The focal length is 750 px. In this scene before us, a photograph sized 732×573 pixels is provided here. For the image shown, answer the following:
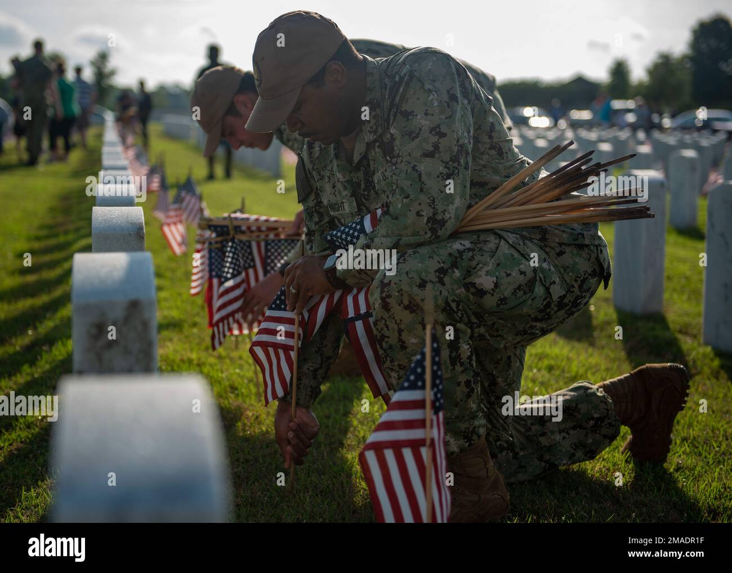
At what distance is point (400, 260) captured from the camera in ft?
9.12

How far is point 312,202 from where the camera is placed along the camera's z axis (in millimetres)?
3584

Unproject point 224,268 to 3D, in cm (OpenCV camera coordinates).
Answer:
(-93, -12, 492)

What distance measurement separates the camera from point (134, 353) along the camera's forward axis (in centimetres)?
194

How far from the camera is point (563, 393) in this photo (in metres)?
3.50

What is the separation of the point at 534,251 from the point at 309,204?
1142mm

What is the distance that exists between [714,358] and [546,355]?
119 cm

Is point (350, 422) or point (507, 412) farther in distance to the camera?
point (350, 422)

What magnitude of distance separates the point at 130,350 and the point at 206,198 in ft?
41.9

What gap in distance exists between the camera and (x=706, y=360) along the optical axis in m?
5.27

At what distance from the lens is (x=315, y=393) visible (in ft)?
11.5

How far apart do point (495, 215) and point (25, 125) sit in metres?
19.7

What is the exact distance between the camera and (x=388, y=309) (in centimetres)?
279

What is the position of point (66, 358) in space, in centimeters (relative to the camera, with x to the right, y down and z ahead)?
(-206, 50, 514)

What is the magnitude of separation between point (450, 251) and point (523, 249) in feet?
1.12

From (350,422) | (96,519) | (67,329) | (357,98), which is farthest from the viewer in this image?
(67,329)

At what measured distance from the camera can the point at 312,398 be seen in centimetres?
350

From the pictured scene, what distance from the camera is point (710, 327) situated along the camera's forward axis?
5547mm

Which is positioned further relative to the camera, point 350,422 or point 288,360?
point 350,422

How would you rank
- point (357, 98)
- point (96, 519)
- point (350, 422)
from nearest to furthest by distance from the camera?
point (96, 519) < point (357, 98) < point (350, 422)

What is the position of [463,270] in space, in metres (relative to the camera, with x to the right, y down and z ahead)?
(0.37, -0.06, 2.83)

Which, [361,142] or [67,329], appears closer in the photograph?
[361,142]

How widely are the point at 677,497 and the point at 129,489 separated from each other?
8.32ft
